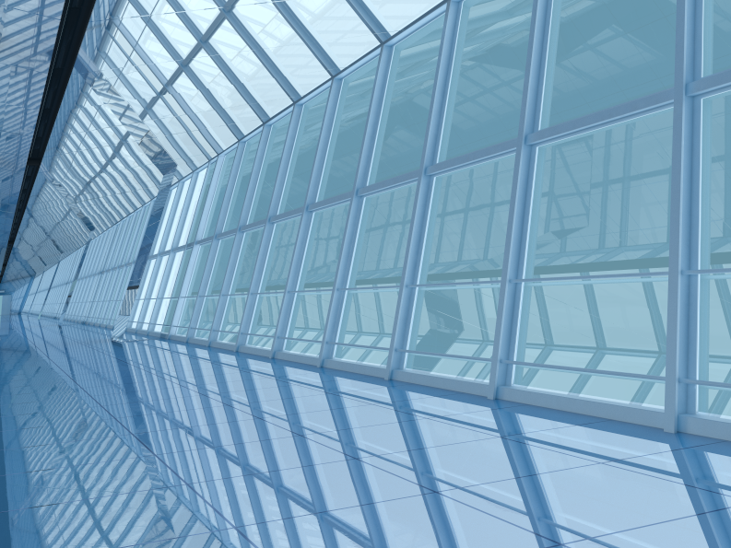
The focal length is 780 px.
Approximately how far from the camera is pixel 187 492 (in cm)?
459

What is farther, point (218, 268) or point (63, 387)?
point (218, 268)

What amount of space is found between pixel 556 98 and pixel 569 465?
42.9 meters

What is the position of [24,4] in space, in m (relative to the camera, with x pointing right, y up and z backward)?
(-3.16, 2.39, -6.72)

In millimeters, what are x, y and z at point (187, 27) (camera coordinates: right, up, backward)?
(-1946, 2603, -8133)

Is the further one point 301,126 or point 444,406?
point 301,126

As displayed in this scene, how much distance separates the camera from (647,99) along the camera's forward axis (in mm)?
6143

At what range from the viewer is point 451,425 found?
612cm

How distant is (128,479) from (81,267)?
115ft

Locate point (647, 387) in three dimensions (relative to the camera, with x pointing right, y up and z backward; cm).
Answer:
(1493, -555, -4604)

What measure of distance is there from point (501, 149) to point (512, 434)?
3.21 m

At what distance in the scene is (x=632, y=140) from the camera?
47284mm

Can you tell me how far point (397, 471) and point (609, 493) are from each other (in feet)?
3.83

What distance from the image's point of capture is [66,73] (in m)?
9.33

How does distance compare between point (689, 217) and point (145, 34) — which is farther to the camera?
point (145, 34)

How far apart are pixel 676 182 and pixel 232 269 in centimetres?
1199

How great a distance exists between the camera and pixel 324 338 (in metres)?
11.0

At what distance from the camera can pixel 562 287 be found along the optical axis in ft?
141

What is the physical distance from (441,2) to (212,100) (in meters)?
4.74

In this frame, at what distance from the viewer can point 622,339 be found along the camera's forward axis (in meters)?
45.3

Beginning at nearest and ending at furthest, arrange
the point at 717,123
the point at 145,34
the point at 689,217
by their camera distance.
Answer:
the point at 689,217
the point at 145,34
the point at 717,123

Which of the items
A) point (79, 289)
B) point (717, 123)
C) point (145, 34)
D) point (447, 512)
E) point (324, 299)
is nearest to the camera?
point (447, 512)

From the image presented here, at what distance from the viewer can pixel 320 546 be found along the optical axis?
11.7 feet
